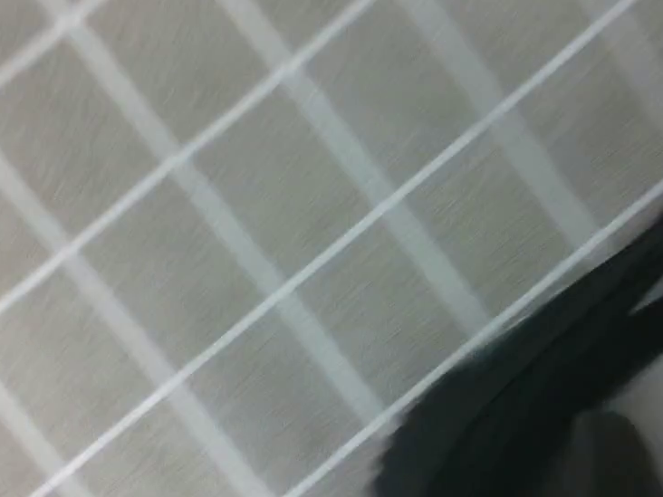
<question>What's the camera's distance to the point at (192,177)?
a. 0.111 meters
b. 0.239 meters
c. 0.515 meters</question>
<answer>b.</answer>
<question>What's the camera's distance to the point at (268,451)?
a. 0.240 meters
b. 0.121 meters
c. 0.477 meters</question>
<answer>a.</answer>
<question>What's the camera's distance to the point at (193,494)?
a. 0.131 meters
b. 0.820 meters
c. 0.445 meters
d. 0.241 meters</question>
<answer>d.</answer>
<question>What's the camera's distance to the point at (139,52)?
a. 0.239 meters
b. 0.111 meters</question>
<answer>a.</answer>
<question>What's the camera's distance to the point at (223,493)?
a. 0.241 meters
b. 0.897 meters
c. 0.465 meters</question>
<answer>a.</answer>
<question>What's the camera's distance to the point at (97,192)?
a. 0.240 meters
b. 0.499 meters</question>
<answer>a.</answer>
